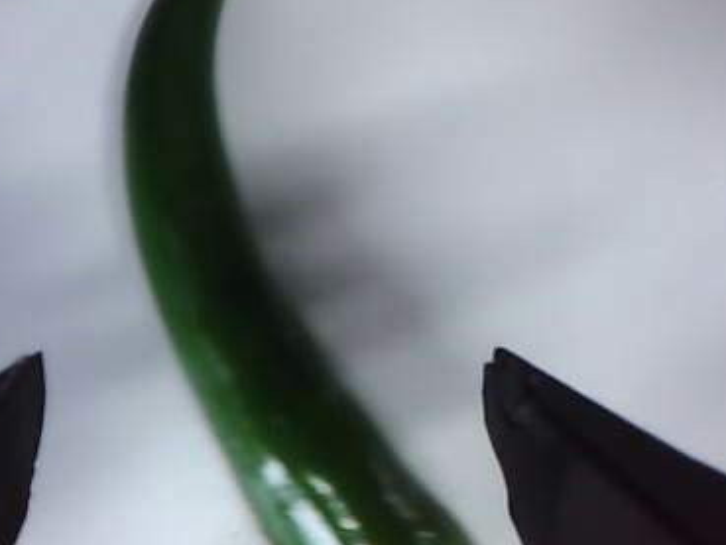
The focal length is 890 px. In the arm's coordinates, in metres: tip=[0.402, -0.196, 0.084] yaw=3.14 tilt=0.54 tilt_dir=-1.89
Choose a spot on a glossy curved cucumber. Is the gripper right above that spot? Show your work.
Glossy curved cucumber: at (252, 339)
Going straight down, the gripper lands at: (236, 374)
Offset right in the picture ≈ 0.004 m
Offset up in the picture ≈ 0.006 m
Picture right, in the arm's axes = (cos(yaw), sin(yaw)) = (cos(3.14), sin(3.14)) = (-1.000, 0.002)
Picture up, in the arm's axes = (-sin(yaw), cos(yaw)) = (-0.002, -1.000)
Move = offset right * picture right + offset up * picture up = 0.004 * (-1.000, 0.002) + 0.006 * (-0.002, -1.000) = (-0.004, -0.006) m
Goal = tip + move = (0.402, -0.196) + (-0.004, -0.006) = (0.398, -0.202) m
Distance to move = sqrt((-0.004)^2 + (-0.006)^2) = 0.007 m
Lined up (within 0.02 m)? 0.007 < 0.02, so yes
